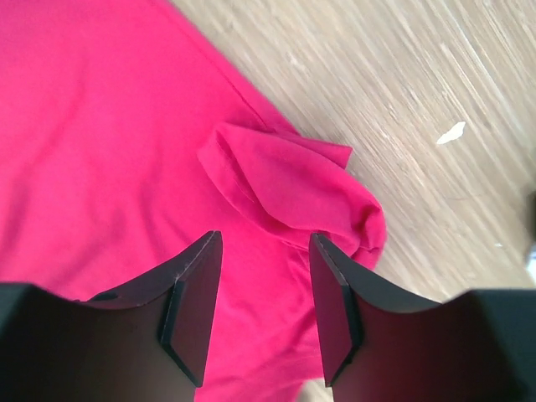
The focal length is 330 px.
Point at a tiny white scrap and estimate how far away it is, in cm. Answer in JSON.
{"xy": [455, 133], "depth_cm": 28.2}
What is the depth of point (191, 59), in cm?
24.4
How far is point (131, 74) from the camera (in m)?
0.24
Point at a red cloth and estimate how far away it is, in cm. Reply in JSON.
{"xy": [140, 146], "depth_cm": 25.1}
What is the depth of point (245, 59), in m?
0.25
